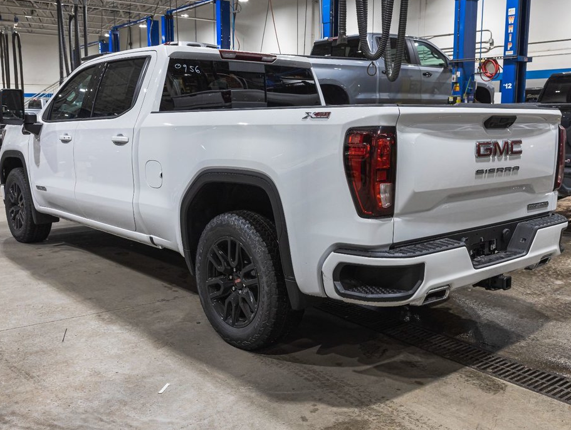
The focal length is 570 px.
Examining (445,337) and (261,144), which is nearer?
(261,144)

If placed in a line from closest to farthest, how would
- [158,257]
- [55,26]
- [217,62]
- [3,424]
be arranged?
1. [3,424]
2. [217,62]
3. [158,257]
4. [55,26]

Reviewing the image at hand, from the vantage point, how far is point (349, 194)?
2415 millimetres

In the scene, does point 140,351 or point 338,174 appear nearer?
point 338,174

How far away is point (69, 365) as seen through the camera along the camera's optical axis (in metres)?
3.00

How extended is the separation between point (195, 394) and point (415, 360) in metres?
1.20

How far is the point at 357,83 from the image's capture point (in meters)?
7.80

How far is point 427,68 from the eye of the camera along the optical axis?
867 centimetres

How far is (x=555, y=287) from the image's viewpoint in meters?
4.46

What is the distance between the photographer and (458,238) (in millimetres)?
2733

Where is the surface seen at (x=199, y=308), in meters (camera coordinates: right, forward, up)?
(-0.59, 3.89, -0.64)

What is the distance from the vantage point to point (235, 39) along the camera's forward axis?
26.6m

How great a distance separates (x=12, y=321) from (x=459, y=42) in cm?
909

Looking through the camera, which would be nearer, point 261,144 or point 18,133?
point 261,144

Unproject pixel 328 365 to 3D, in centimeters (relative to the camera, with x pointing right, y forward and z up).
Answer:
(23, 302, -80)

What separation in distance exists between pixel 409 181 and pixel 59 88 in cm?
365

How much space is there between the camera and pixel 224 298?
3284mm

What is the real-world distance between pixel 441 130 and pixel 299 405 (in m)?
1.39

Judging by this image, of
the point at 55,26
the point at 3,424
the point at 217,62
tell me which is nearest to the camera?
the point at 3,424

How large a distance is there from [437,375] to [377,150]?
4.21ft

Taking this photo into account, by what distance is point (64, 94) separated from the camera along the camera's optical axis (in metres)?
4.84

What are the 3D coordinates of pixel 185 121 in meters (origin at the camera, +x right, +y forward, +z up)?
(-0.58, 3.28, 0.54)

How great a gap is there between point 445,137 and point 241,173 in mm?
1024
